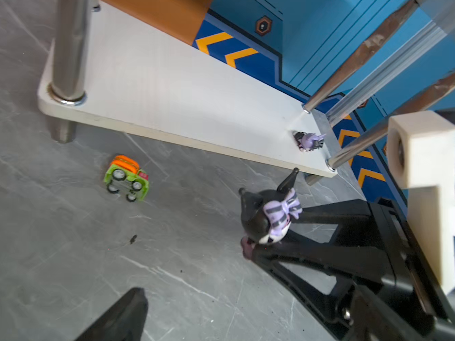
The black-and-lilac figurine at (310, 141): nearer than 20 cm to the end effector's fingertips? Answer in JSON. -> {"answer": false}
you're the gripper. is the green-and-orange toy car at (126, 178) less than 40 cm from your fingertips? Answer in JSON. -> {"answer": true}
